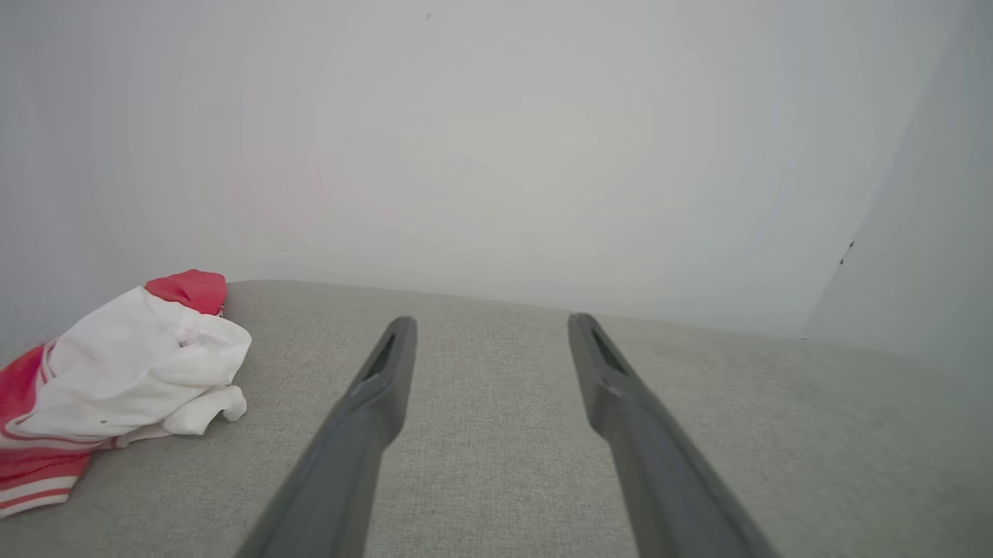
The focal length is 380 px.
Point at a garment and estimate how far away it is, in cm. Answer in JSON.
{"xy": [117, 380], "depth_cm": 22.9}
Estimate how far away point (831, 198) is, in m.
0.640
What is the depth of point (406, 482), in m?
0.242
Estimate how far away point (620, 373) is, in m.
0.078
